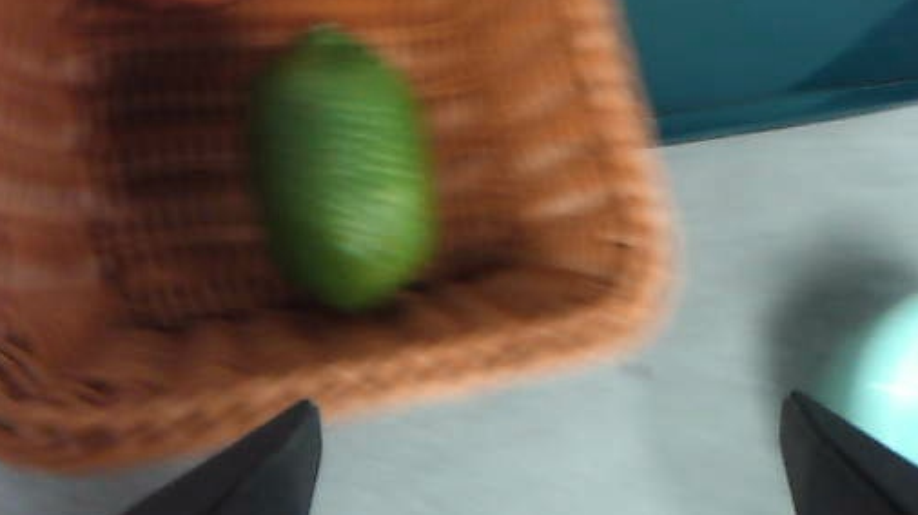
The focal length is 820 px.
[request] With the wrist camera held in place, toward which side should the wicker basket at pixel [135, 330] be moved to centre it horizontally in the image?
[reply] right
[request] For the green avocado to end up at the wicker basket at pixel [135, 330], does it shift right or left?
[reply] left
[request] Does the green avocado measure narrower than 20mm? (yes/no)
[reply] no
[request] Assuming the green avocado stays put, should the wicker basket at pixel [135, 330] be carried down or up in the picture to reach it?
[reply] up
